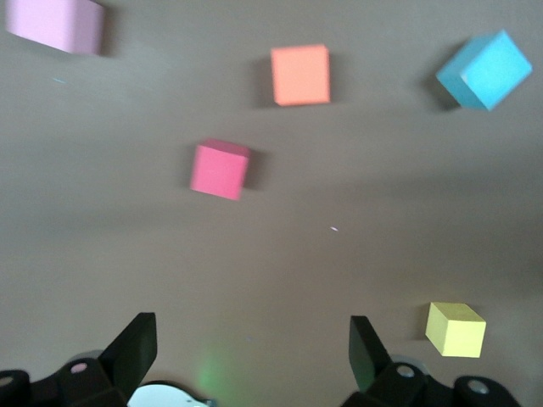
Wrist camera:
remaining stroke from the fingertips to the pink block at pixel column 221, row 161: 255 millimetres
fingertips to the blue block at pixel column 489, row 67: 394 millimetres
tip-to-orange block at pixel column 300, row 68 offset: right 40 millimetres, then up 200 millimetres, then forward 224 millimetres
